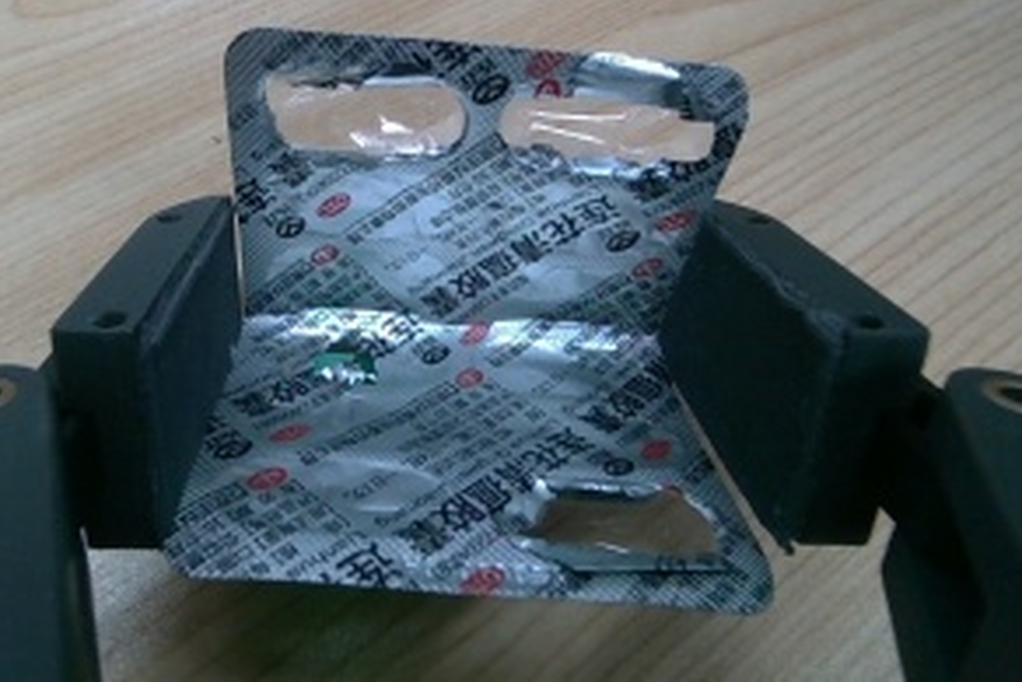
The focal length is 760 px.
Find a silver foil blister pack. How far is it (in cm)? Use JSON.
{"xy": [474, 183], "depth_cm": 8.7}
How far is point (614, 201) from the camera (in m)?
0.084
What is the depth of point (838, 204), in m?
0.122
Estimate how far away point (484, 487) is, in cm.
7.4
